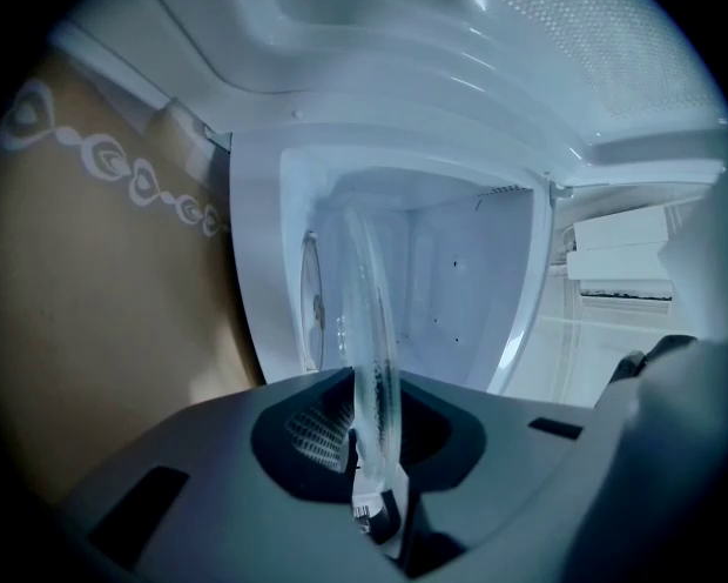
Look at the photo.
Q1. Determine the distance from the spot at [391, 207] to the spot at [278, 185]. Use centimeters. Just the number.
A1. 26.7

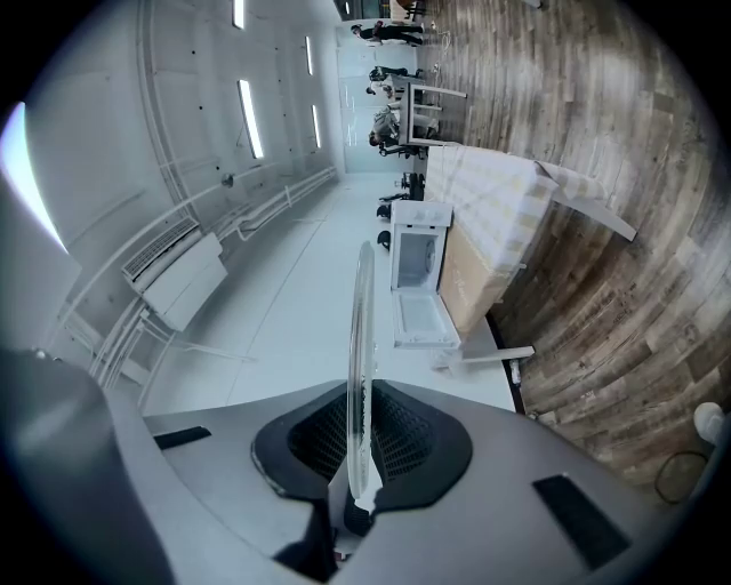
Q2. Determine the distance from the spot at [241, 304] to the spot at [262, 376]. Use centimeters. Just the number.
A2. 89.7

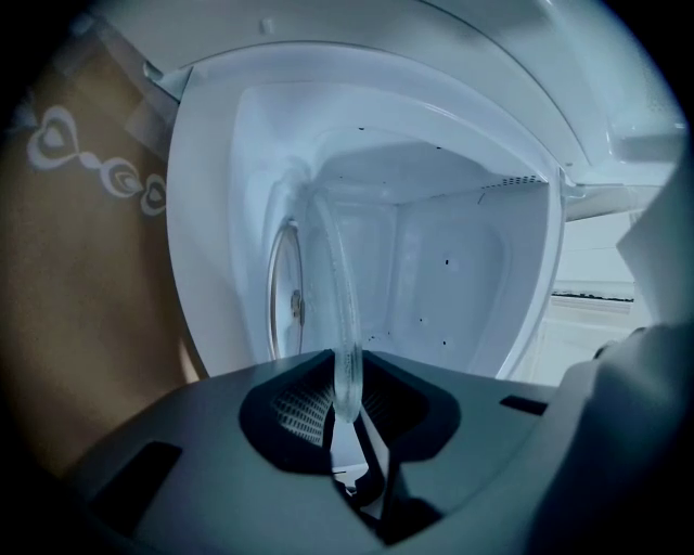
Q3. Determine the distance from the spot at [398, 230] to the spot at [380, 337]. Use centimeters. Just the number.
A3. 22.8

